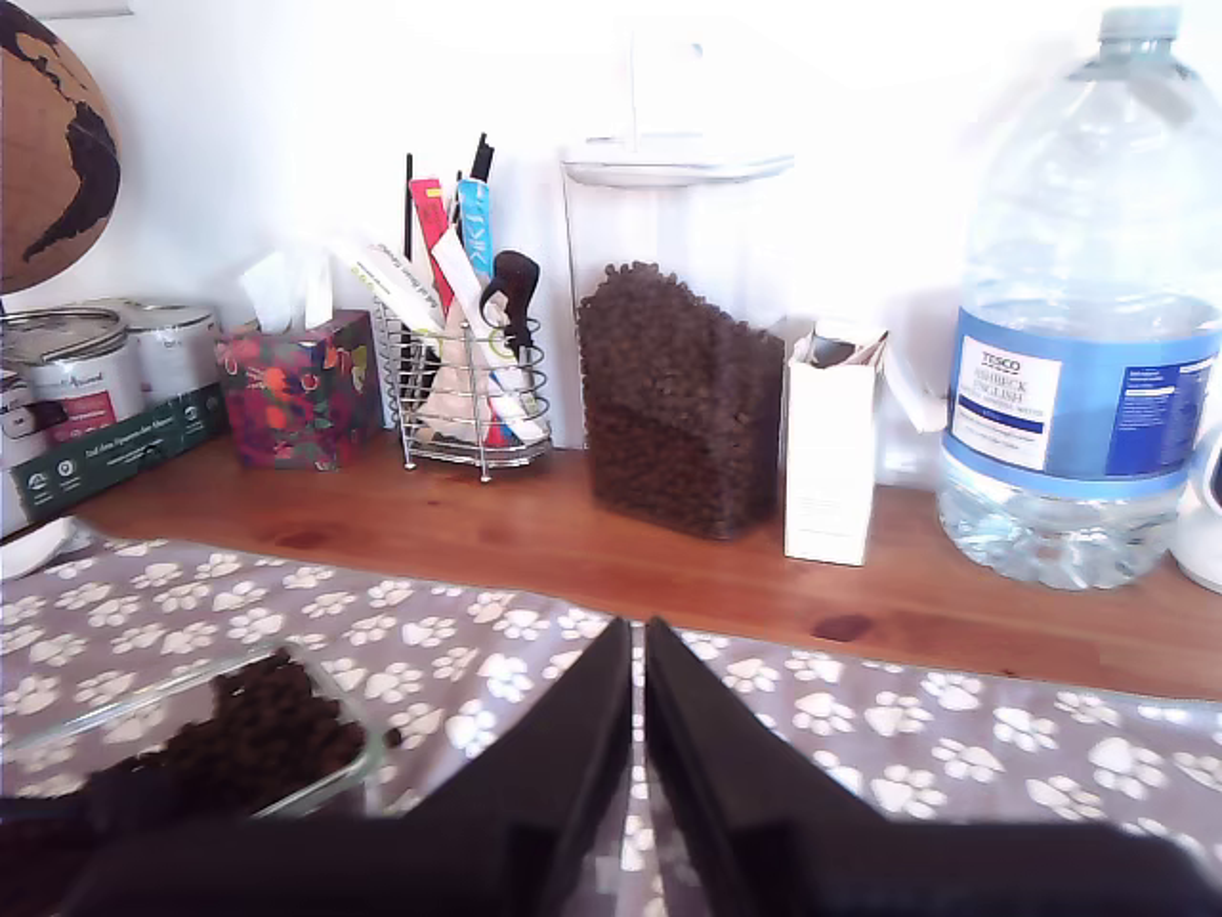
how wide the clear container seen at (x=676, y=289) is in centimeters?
15.1 centimetres.
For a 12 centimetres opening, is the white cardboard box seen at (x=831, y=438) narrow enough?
Yes.
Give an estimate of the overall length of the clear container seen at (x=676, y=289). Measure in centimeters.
28.8 centimetres.
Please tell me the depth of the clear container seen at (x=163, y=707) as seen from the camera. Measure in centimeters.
48.5 centimetres.
